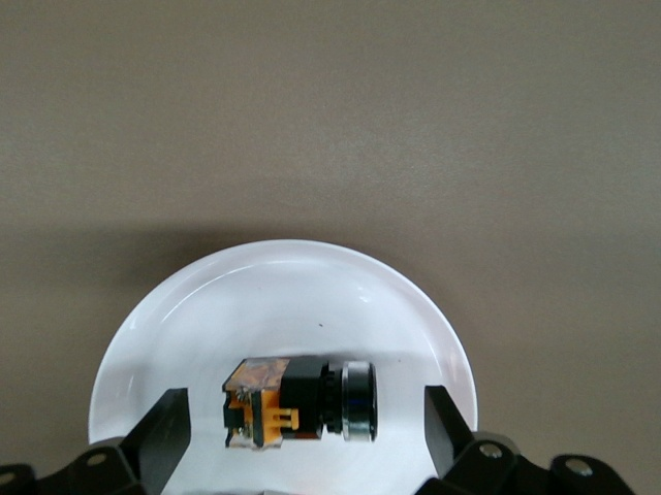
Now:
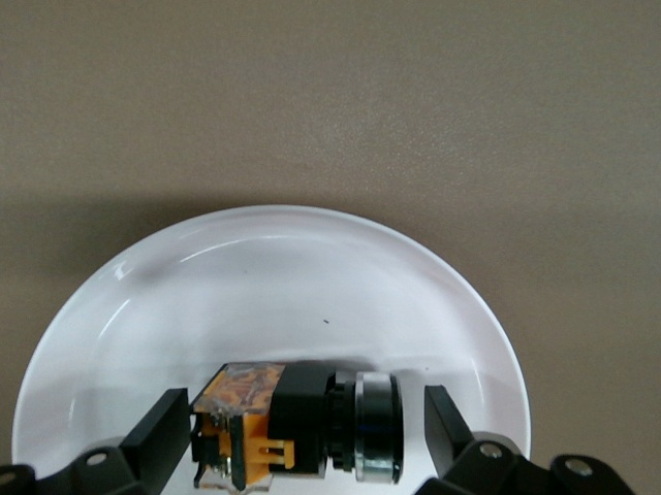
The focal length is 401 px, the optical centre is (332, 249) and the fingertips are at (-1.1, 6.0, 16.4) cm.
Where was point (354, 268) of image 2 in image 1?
[342, 285]
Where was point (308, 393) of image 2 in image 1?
[308, 376]
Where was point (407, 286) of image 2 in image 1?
[381, 297]
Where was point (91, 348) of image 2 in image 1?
[145, 347]
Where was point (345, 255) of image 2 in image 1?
[335, 275]
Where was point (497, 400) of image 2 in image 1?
[452, 382]
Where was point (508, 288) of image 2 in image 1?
[460, 297]
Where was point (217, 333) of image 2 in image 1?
[239, 335]
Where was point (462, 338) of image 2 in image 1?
[424, 336]
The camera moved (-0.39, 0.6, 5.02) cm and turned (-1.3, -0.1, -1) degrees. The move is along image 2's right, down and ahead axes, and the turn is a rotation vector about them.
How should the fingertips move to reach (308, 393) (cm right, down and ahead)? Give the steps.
Match in image 1: (308, 376)
Lens distortion: small
Corrected for the turn = (308, 376) rotated by (1.3, 0.1, 1) degrees = (307, 366)
Disparity in y = 366 - 393 = -27 px
Pixels from centre = 366 - 249 = 117 px
Depth = (focal length · move down - pixels from centre · move ahead) / disparity = (401 · 0.6 - 117 · 5.02) / (-27) = (240.6 - 587.34) / (-27) = -346.74 / (-27) = 12.8 cm
Right of the camera = (x - centre x) · depth / focal length = (308 - 332) · 12.8 / 401 = -0.8 cm
Down from the camera = (y - centre y) · depth / focal length = (393 - 249) · 12.8 / 401 = 4.6 cm
Offset = (right, down, depth) - fingertips = (-0.8, 4.6, 12.8) - (-1.1, 6.0, 16.4) = (0.3, -1.4, -3.6) cm
Would the fingertips close on that exact spot? maybe
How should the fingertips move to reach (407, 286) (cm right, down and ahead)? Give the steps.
Match in image 1: (381, 297)
Lens distortion: small
Corrected for the turn = (381, 297) rotated by (1.3, 0.1, 1) degrees = (381, 289)
Disparity in x = 381 - 407 = -26 px
Pixels from centre = 381 - 332 = 49 px
Depth = (focal length · move right - pixels from centre · move ahead) / disparity = (401 · (-0.39) - 49 · 5.02) / (-26) = (-156.39 - 245.98) / (-26) = -402.37 / (-26) = 15.5 cm
Right of the camera = (x - centre x) · depth / focal length = (407 - 332) · 15.5 / 401 = 2.9 cm
Down from the camera = (y - centre y) · depth / focal length = (286 - 249) · 15.5 / 401 = 1.4 cm
Offset = (right, down, depth) - fingertips = (2.9, 1.4, 15.5) - (-1.1, 6.0, 16.4) = (4.0, -4.6, -0.9) cm
Would the fingertips close on that exact spot? no
